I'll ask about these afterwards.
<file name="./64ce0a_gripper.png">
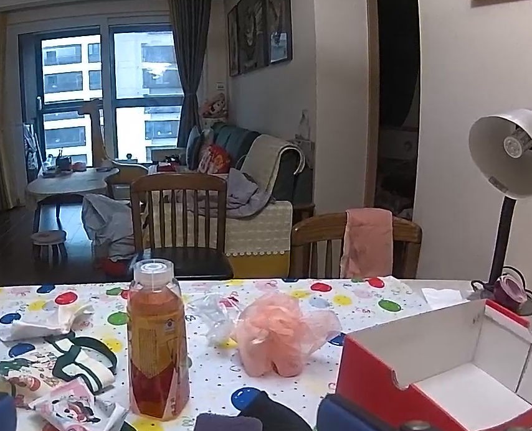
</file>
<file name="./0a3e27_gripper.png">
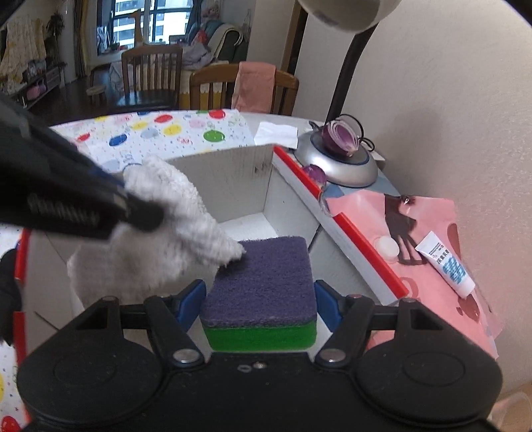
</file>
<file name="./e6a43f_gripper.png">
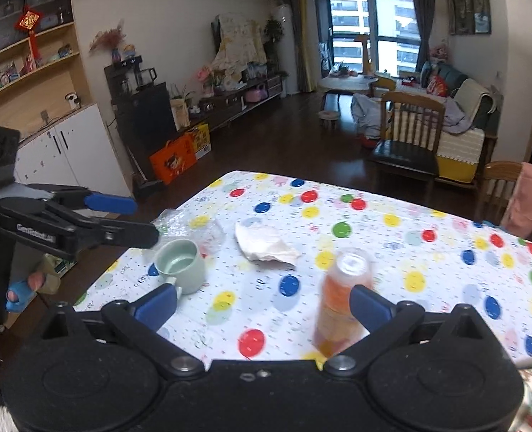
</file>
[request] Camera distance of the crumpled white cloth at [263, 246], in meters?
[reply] 0.5
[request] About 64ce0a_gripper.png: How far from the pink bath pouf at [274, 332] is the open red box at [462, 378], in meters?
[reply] 0.3
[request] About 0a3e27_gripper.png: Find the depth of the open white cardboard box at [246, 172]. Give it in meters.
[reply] 0.3
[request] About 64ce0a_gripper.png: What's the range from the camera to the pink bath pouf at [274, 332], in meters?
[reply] 0.6
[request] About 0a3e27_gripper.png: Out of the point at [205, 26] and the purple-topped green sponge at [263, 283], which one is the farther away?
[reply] point at [205, 26]
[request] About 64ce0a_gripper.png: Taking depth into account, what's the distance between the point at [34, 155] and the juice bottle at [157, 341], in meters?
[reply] 5.0
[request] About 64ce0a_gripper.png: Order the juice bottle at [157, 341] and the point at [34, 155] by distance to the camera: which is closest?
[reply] juice bottle at [157, 341]
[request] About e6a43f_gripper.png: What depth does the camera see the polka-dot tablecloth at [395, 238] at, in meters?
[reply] 0.5
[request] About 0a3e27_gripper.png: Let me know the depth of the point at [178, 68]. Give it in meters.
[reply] 1.4
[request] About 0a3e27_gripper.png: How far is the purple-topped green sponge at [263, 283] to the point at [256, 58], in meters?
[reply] 2.0
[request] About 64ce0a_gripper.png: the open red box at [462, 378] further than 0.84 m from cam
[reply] No
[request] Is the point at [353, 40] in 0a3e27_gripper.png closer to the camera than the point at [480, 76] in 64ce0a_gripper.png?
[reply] Yes
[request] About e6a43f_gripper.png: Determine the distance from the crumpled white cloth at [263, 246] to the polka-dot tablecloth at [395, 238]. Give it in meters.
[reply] 0.3
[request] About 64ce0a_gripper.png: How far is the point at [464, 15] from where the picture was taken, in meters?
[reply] 1.1
